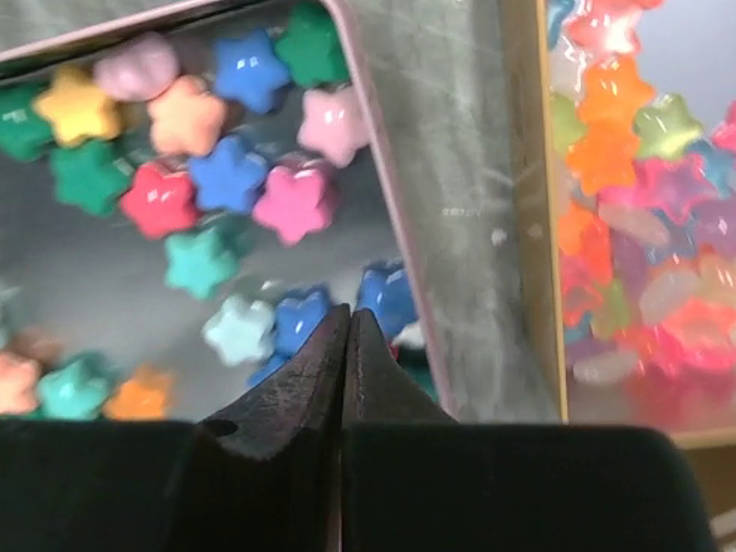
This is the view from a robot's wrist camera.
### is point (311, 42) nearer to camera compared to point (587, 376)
yep

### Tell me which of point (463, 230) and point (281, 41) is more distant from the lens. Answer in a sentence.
It's point (463, 230).

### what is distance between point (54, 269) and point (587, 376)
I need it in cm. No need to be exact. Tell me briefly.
roughly 19 cm

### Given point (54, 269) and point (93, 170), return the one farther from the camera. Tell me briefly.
point (54, 269)

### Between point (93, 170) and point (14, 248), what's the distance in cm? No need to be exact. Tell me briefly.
Approximately 6 cm.

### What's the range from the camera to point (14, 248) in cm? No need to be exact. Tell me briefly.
Roughly 21 cm.

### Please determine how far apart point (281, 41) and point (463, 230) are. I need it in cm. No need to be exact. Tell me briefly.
About 8 cm, straight-line.

